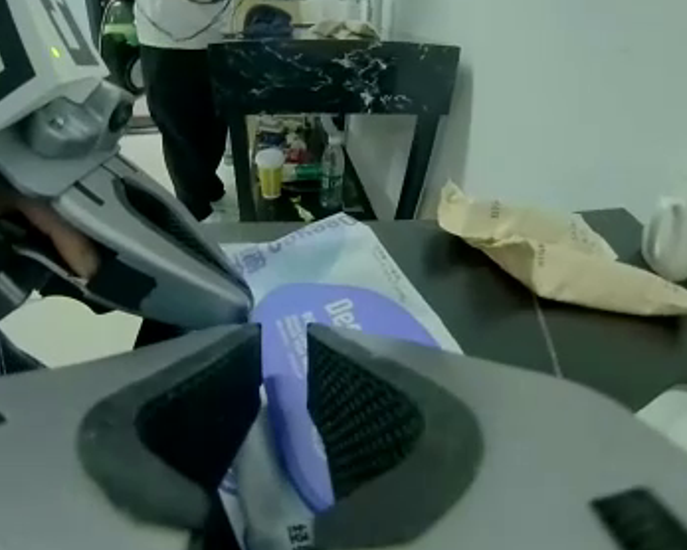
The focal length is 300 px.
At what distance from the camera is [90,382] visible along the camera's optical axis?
5.5cm

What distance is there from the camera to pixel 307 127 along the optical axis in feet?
3.95

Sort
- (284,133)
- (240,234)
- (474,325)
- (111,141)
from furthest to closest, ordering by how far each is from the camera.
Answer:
(284,133) → (240,234) → (474,325) → (111,141)

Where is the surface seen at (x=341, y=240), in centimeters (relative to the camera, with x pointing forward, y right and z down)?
(17.8, -0.1, -2.0)

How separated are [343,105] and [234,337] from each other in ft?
1.82

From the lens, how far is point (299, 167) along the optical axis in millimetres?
930

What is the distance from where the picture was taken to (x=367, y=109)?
1.782 feet

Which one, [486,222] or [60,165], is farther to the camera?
[486,222]

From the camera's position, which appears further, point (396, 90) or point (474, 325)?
point (396, 90)

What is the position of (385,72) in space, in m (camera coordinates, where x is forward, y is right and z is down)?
(0.489, 0.096, -0.379)

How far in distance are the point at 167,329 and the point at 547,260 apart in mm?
229

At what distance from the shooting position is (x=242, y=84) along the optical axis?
0.46 metres

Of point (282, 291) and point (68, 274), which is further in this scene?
point (282, 291)

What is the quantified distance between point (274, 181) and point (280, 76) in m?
0.39

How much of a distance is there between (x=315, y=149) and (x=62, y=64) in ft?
3.70

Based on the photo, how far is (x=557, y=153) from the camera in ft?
1.24

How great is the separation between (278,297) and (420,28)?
820mm

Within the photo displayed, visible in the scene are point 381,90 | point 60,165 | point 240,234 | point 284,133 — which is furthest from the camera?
point 284,133

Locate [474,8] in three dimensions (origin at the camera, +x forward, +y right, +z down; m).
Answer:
(0.424, 0.289, -0.487)

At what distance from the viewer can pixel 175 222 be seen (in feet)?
0.47

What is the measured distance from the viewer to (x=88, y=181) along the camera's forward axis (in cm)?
8.7

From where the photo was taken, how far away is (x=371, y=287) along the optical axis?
16.3 centimetres

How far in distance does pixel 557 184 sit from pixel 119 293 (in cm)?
51.2
